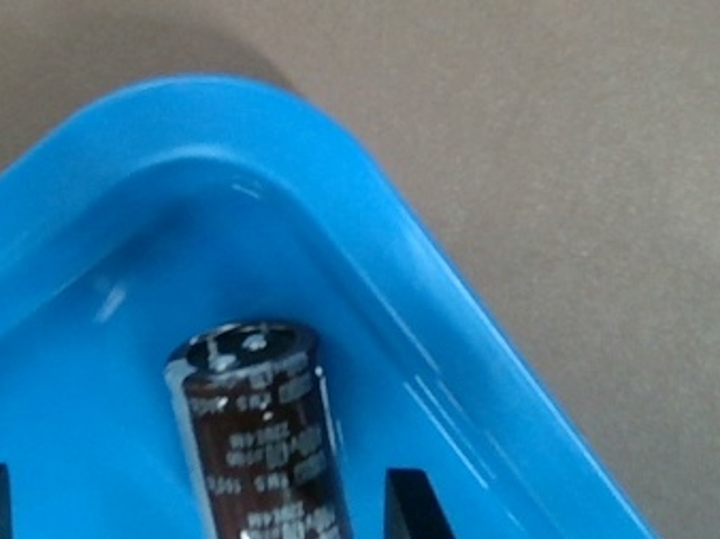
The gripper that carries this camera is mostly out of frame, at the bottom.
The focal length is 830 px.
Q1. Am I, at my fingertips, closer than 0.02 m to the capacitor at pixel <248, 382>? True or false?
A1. false

